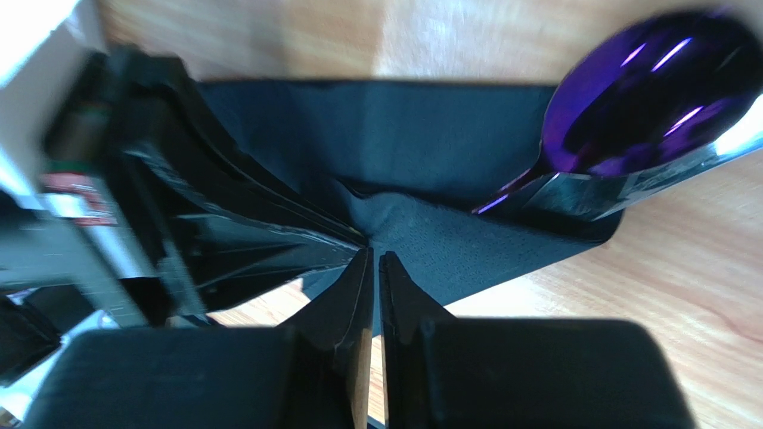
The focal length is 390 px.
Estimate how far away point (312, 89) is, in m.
0.17
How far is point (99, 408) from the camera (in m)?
0.03
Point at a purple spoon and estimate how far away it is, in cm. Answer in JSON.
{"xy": [663, 87], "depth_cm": 10.3}
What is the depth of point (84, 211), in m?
0.10
